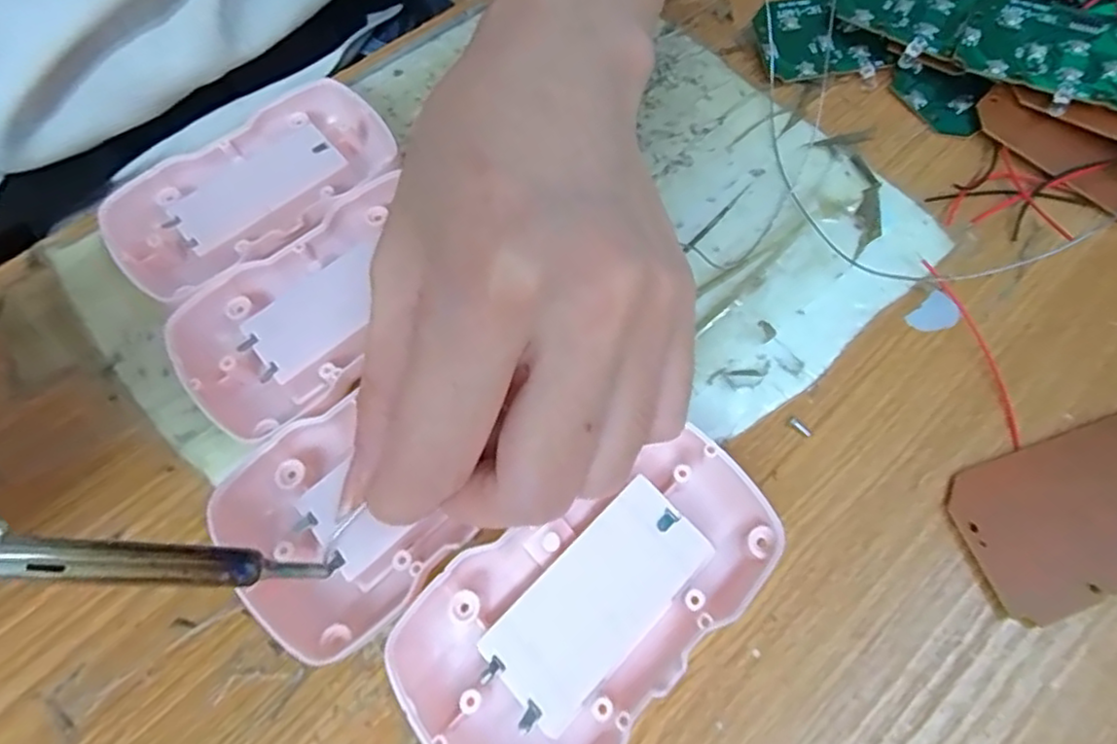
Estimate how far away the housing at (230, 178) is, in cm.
21.6
